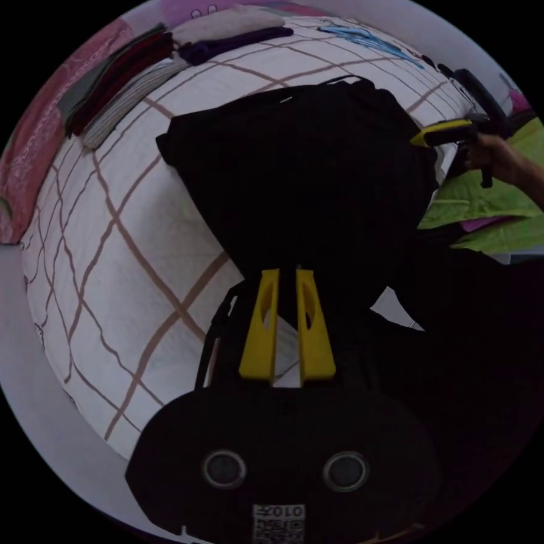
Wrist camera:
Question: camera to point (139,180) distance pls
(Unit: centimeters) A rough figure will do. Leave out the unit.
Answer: 23

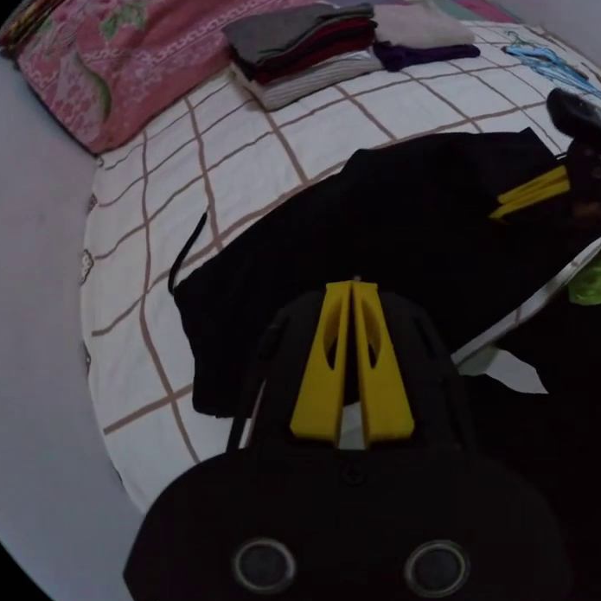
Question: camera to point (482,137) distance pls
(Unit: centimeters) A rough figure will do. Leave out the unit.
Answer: 35

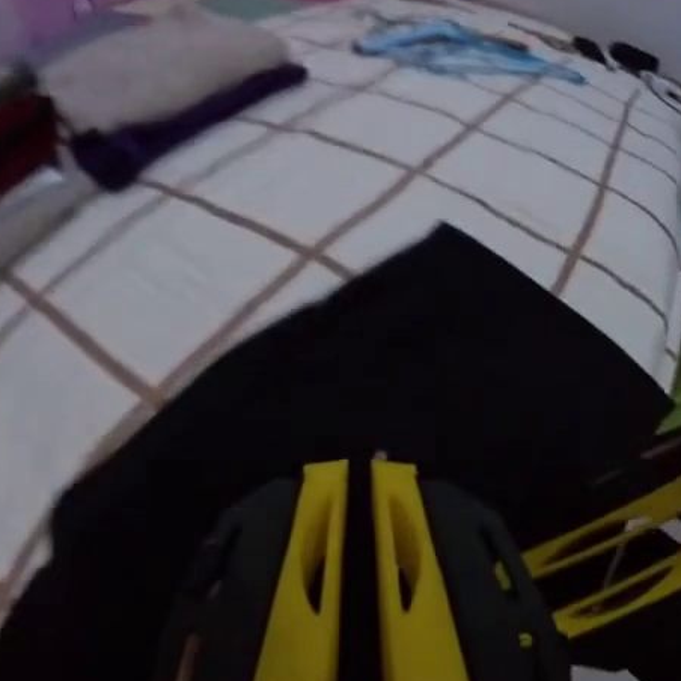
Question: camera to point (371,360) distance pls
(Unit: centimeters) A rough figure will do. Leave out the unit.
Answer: 35

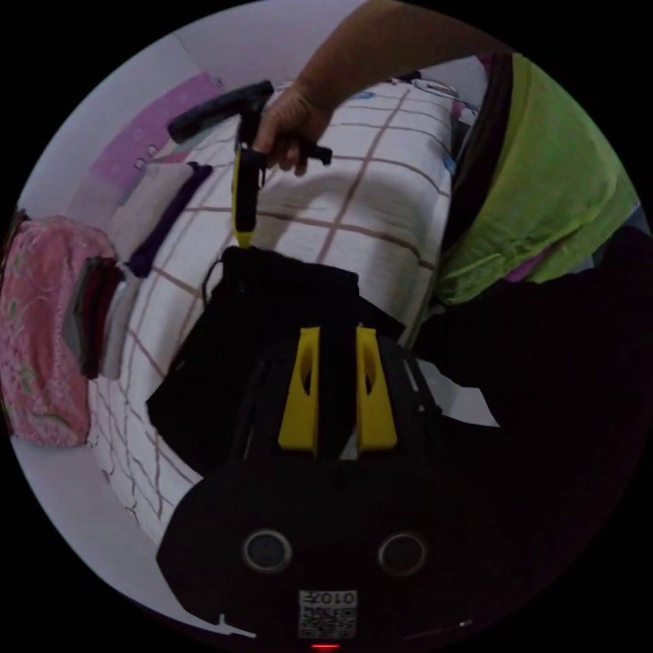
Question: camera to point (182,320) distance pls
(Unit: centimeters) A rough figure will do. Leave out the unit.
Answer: 35

